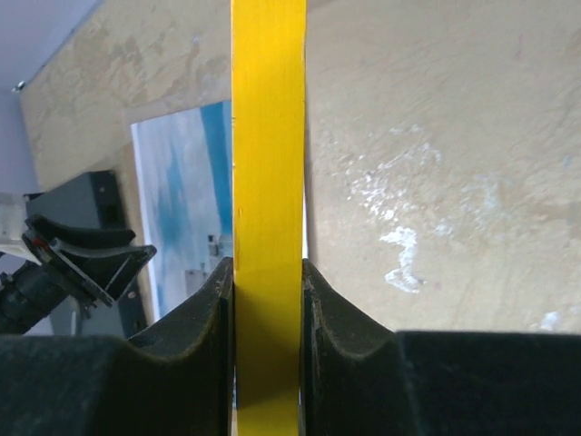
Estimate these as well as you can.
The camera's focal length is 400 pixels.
**Question:** I'd like to know how much farther the spot at pixel (182, 198) is than the spot at pixel (275, 95) from where the camera is. Answer in a sentence.
**Answer:** The spot at pixel (182, 198) is farther by 418 millimetres.

**Question:** is the spot at pixel (118, 116) nearer to camera compared to the spot at pixel (458, 127)
(Y/N)
**Answer:** N

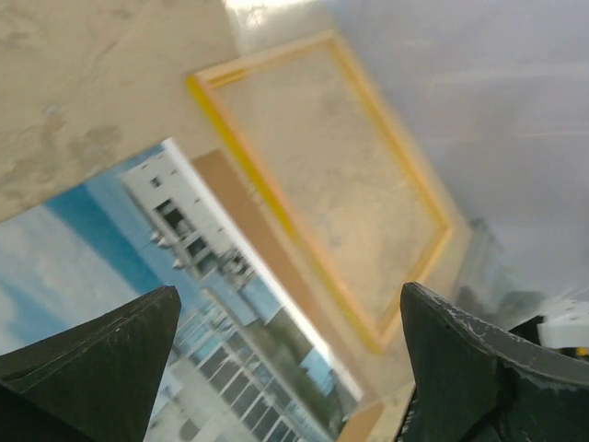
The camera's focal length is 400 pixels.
**Question:** is the spot at pixel (65, 114) nearer to camera compared to the spot at pixel (427, 309)
(Y/N)
**Answer:** N

